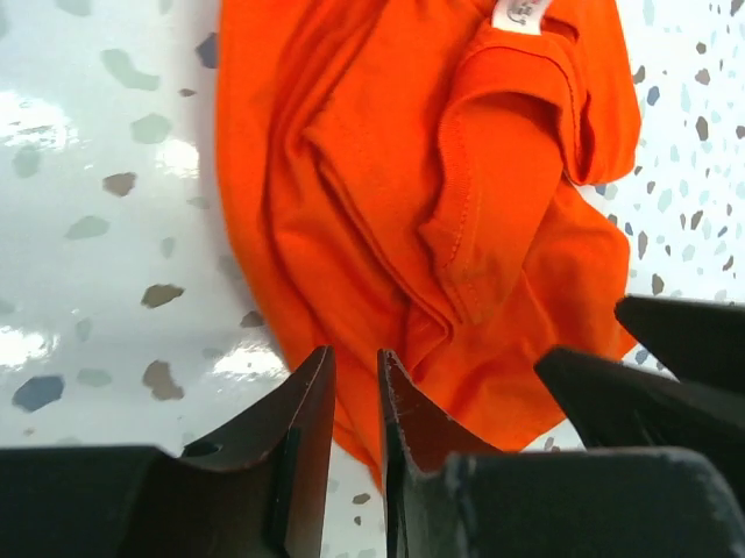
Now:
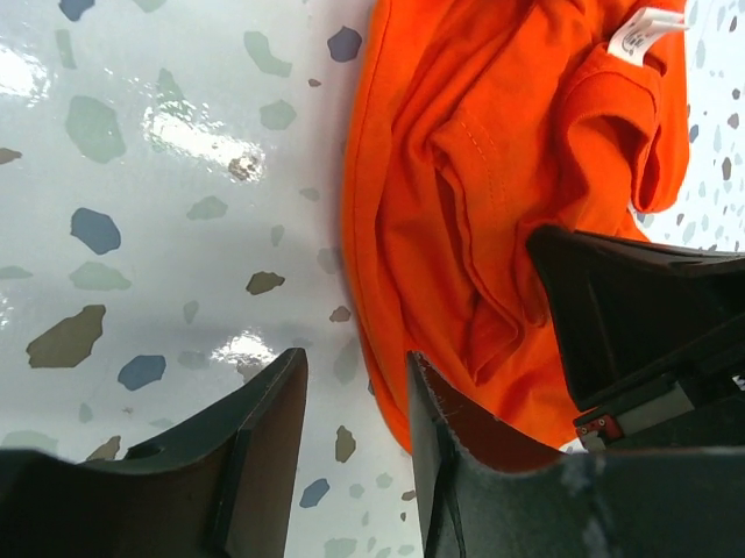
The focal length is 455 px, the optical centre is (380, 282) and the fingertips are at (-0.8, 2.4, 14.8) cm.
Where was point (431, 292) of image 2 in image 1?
[343, 290]
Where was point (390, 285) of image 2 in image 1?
[291, 286]
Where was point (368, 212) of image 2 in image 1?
[248, 214]
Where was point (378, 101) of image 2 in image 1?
[239, 102]
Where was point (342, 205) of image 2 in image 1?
[223, 210]
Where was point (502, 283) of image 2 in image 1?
[419, 275]
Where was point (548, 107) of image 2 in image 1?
[435, 89]
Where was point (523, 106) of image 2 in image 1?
[399, 89]
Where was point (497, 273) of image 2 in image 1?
[412, 266]
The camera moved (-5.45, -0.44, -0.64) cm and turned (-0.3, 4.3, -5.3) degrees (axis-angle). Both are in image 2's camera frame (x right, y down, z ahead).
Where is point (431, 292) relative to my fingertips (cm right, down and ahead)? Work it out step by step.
Match in image 1: (343, 290)
Lens distortion: small
Corrected for the turn = (343, 290) rotated by (0.3, -4.3, 5.3) degrees = (308, 283)
Shift in x = 308 − 431 = -123 px
Pixels from centre = 308 − 380 = -72 px
Depth = (focal length × move right − pixels from centre × move ahead) / shift = (455 × (-5.45) − (-72) × (-0.64)) / (-123) = (-2479.75 − 46.08) / (-123) = -2525.83 / (-123) = 20.5 cm
Right of the camera = (x − centre x) × depth / focal length = (431 − 380) × 20.5 / 455 = 2.3 cm
Down from the camera = (y − centre y) × depth / focal length = (292 − 282) × 20.5 / 455 = 0.5 cm
Offset = (right, down, depth) − fingertips = (2.3, 0.5, 20.5) − (-0.8, 2.4, 14.8) = (3.1, -1.9, 5.7) cm
Between the fingers? no
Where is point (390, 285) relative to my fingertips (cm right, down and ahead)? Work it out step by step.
Match in image 1: (291, 286)
Lens distortion: small
Corrected for the turn = (291, 286) rotated by (0.3, -4.3, 5.3) degrees = (255, 274)
Shift in x = 255 − 390 = -135 px
Pixels from centre = 255 − 380 = -125 px
Depth = (focal length × move right − pixels from centre × move ahead) / shift = (455 × (-5.45) − (-125) × (-0.64)) / (-135) = (-2479.75 − 80) / (-135) = -2559.75 / (-135) = 19.0 cm
Right of the camera = (x − centre x) × depth / focal length = (390 − 380) × 19.0 / 455 = 0.4 cm
Down from the camera = (y − centre y) × depth / focal length = (285 − 282) × 19.0 / 455 = 0.1 cm
Offset = (right, down, depth) − fingertips = (0.4, 0.1, 19.0) − (-0.8, 2.4, 14.8) = (1.2, -2.3, 4.2) cm
Between the fingers? no
